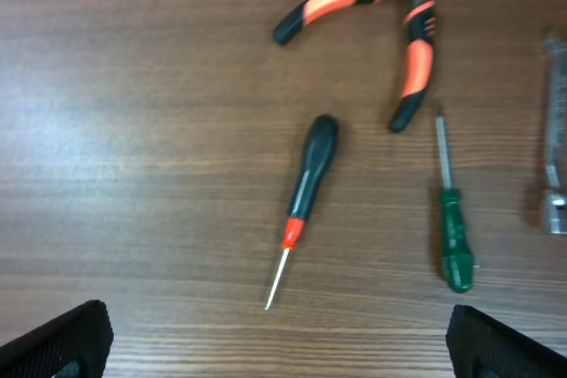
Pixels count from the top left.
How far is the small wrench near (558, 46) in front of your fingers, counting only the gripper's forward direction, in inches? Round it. 8
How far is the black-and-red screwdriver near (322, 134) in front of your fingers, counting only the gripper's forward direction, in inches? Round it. 6
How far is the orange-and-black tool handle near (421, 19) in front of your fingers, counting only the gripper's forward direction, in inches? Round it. 8
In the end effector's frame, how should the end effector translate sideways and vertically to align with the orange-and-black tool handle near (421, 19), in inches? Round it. right by 4 / up by 3
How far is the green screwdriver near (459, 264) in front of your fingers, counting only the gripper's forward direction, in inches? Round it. 5
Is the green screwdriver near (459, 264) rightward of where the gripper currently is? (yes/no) Yes.
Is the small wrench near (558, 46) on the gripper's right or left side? right
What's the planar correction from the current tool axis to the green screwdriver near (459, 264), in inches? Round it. right by 5 / down by 3
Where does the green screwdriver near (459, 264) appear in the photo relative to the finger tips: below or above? Above.
